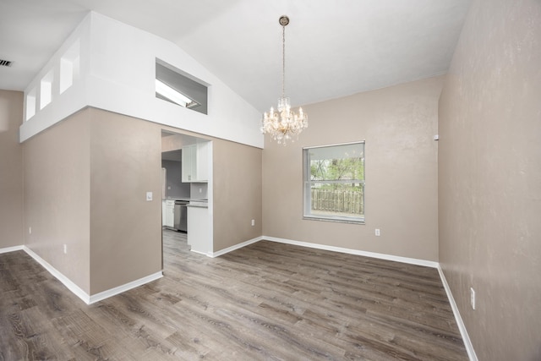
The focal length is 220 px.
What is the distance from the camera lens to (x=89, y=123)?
8.37ft

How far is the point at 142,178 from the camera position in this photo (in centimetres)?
304

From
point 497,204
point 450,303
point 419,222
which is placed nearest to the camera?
point 497,204

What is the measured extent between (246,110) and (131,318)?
13.3ft

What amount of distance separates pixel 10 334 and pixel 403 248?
4.94 m

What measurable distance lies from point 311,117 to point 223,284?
3544 millimetres

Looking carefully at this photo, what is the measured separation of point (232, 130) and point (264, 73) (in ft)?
4.10

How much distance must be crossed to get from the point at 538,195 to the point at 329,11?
276 centimetres

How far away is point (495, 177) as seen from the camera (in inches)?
52.5

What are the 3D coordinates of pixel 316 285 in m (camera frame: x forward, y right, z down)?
(3.00, 0.62, 1.41)

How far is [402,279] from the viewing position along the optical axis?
3137mm

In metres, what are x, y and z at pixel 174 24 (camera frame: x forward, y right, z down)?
(3.05, -1.31, -2.13)

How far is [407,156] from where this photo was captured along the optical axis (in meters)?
3.74

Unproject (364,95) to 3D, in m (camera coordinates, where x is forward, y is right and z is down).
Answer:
(4.12, 1.74, -1.56)

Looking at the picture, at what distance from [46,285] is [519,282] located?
4.70 m

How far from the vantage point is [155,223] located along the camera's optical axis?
3.20m

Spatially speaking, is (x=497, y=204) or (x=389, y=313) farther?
(x=389, y=313)

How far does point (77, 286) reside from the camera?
2740 mm

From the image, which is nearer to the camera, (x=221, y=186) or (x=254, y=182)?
(x=221, y=186)

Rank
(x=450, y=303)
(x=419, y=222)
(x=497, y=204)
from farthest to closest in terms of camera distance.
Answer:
(x=419, y=222)
(x=450, y=303)
(x=497, y=204)

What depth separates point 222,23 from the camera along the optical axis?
9.89ft

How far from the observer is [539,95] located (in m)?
0.90

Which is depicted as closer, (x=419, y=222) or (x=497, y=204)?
(x=497, y=204)
